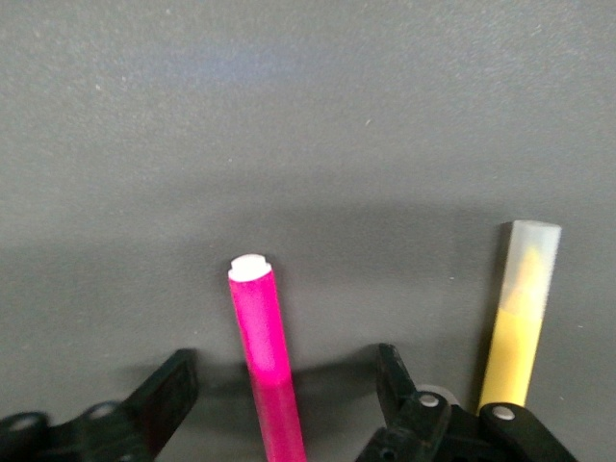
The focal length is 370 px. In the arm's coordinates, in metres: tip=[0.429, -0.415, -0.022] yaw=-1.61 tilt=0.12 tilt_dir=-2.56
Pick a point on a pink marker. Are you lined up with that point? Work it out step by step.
Pink marker: at (251, 274)
Going straight down, the gripper lands at: (287, 376)
Error right in the picture ≈ -0.010 m
Error up in the picture ≈ 0.055 m
Picture right, in the arm's axes = (cos(yaw), sin(yaw)) = (cos(-1.61), sin(-1.61)) = (-0.039, -0.999)
Picture up, in the arm's axes = (-sin(yaw), cos(yaw)) = (0.999, -0.039)
Move = error right × picture right + error up × picture up = -0.010 × (-0.039, -0.999) + 0.055 × (0.999, -0.039) = (0.055, 0.008) m
Goal = tip + move = (0.429, -0.415) + (0.055, 0.008) = (0.484, -0.407) m
Distance to move = √(0.055² + 0.008²) = 0.056 m
Lined up (within 0.02 m)? 0.056 ≥ 0.02, so no
